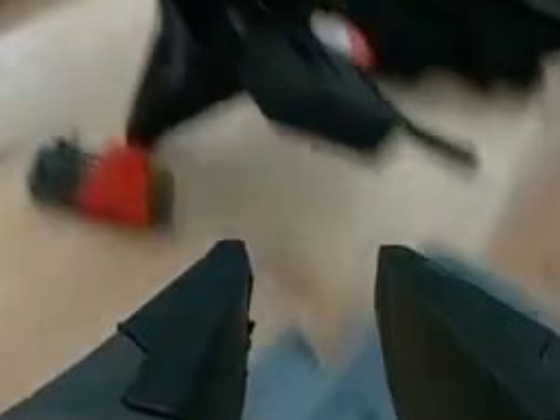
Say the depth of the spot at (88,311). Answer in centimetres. 25.0 cm
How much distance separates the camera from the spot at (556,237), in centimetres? 34.8 cm
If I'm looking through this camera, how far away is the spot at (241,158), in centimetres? 32.6 cm
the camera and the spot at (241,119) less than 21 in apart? yes
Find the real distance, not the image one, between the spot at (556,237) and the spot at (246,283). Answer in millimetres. 289 mm
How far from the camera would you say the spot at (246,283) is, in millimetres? 93 mm
